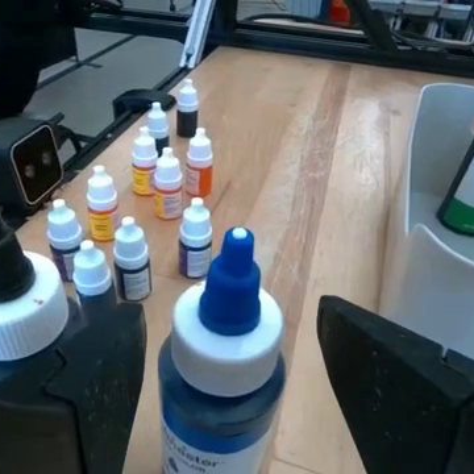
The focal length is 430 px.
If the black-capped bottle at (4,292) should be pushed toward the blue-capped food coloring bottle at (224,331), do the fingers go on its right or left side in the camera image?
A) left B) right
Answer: A)
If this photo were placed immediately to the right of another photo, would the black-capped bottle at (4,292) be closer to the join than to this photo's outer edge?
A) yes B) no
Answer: A)
